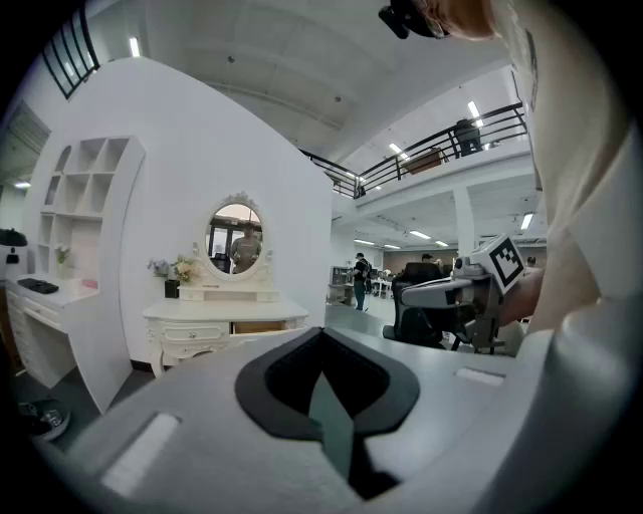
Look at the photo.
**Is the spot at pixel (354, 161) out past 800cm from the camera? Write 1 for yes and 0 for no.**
0

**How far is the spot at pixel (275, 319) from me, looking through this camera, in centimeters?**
91cm.

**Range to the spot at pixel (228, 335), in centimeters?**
76cm.

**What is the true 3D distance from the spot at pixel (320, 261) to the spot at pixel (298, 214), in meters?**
0.57m.

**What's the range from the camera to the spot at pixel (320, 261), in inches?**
67in.

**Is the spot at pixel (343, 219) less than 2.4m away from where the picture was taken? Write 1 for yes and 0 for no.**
0

